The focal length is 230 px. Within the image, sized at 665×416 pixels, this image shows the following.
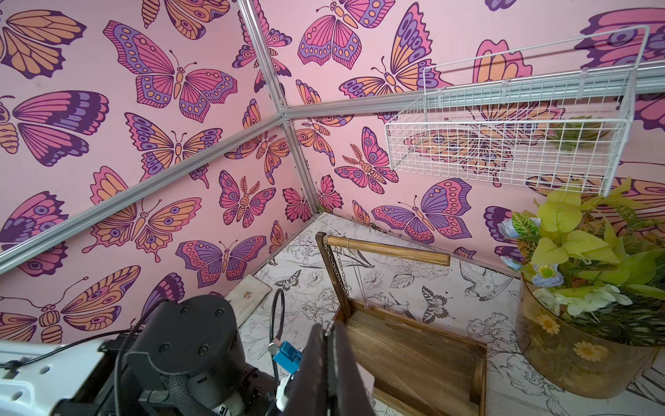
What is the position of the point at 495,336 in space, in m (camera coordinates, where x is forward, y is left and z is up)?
(0.465, -0.338, -0.246)

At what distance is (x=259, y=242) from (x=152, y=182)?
393 millimetres

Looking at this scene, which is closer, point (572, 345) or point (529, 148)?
point (572, 345)

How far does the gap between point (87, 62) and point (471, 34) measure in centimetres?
77.6

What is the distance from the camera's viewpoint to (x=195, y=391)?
0.163 metres

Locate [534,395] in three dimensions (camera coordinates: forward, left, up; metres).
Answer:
(0.385, -0.344, -0.295)

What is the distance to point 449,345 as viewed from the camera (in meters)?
0.473

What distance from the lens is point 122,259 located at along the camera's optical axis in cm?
60.5

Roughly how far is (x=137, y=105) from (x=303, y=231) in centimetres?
60.7

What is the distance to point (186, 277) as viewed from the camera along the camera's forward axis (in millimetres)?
724

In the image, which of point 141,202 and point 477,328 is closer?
point 477,328

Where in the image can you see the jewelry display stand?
[392, 248]

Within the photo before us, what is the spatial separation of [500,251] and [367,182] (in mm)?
390

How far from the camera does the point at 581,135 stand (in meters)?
0.343

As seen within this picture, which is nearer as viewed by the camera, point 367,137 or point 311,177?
point 367,137

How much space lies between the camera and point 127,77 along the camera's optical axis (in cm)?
55.4

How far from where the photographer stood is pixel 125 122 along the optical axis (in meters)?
0.565

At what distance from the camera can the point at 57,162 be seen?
50.0 cm
